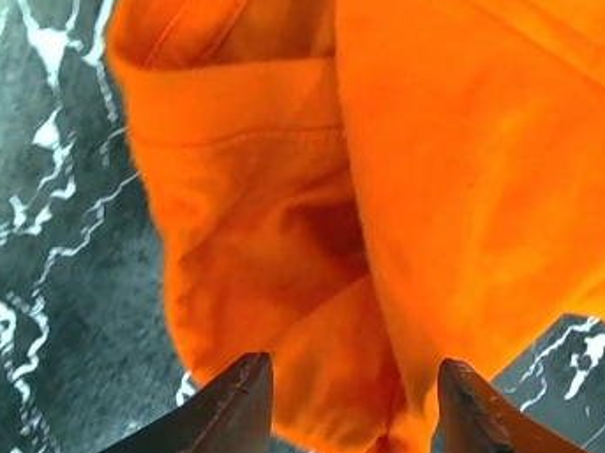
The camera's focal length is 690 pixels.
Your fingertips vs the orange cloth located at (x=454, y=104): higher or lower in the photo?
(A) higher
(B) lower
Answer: (B)
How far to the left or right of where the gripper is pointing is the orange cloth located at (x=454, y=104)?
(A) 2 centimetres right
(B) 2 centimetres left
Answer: (A)
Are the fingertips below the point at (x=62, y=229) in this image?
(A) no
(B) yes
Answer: (B)
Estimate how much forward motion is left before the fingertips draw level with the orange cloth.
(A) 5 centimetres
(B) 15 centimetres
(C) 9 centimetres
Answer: (A)
